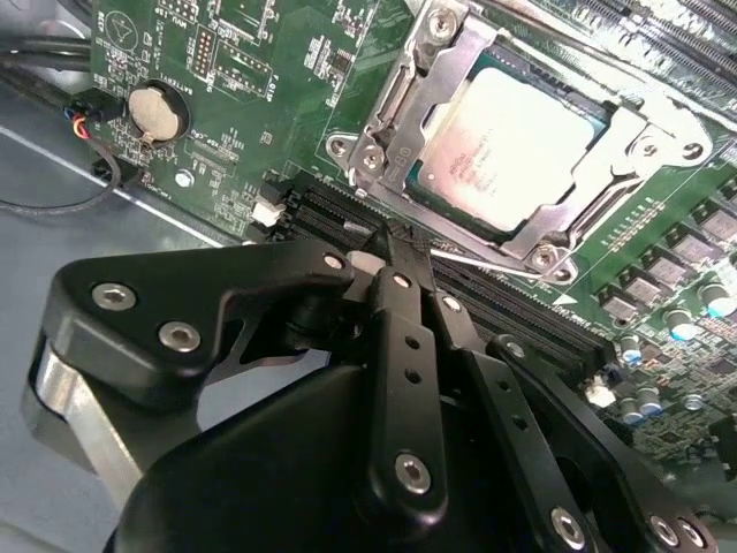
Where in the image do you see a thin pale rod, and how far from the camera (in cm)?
(489, 265), 17.1 cm

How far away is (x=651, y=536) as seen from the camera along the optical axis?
0.244 ft

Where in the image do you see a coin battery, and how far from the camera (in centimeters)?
(156, 112), 16.5 centimeters

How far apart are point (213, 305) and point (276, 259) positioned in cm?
2.4

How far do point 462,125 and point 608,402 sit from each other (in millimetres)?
121

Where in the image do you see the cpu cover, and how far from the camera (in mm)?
[397, 98], 140 mm

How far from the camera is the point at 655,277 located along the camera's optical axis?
6.16 inches

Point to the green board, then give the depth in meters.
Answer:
(265, 69), 0.151 meters

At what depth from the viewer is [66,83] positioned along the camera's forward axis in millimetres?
192

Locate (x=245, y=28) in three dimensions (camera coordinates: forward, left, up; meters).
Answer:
(0.145, 0.039, 0.079)

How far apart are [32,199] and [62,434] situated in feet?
0.442

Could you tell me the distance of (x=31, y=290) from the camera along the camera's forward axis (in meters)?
0.148

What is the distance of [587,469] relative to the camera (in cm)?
9.3

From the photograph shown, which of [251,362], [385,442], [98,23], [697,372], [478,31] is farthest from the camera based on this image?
[697,372]

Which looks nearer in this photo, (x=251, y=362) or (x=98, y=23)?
(x=251, y=362)

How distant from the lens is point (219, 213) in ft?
0.636

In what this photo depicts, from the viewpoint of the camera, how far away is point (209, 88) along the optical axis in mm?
161

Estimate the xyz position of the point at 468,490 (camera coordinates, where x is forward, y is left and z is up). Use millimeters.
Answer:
(73, -16, -35)

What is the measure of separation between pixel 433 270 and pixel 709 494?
0.155 m

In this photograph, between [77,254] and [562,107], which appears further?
[77,254]

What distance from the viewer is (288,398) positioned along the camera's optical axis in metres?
0.074
